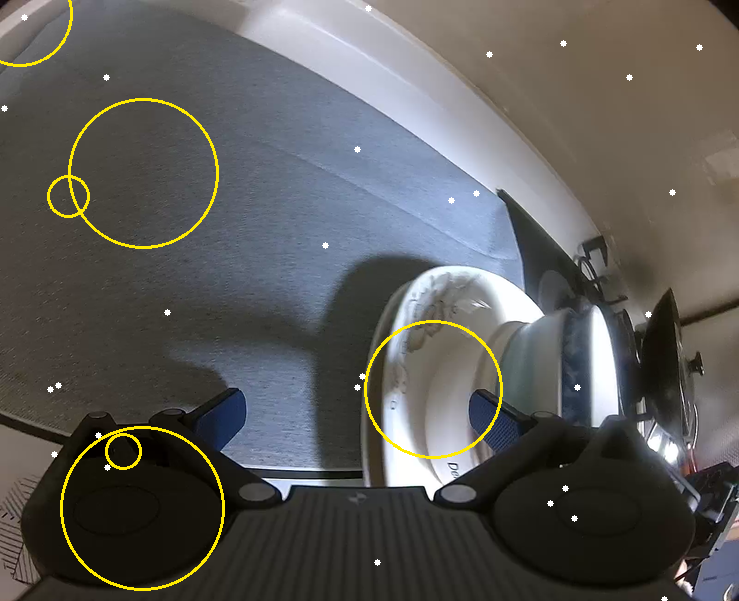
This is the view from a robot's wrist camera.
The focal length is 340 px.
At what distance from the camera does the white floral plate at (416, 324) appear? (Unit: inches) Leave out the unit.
7.9
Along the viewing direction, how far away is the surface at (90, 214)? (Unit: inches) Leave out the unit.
5.2
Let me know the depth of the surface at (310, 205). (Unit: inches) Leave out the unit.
8.8
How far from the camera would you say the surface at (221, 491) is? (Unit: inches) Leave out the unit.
2.4
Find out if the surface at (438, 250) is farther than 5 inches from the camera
Yes
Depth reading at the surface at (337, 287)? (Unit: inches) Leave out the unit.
8.7
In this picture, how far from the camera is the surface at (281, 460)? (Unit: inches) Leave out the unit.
6.6
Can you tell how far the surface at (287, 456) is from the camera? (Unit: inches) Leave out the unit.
6.7
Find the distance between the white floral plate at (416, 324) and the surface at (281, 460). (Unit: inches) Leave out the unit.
4.3
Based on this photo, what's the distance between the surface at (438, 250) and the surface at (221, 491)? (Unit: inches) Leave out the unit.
10.5
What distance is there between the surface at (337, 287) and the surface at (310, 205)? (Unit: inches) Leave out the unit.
2.3
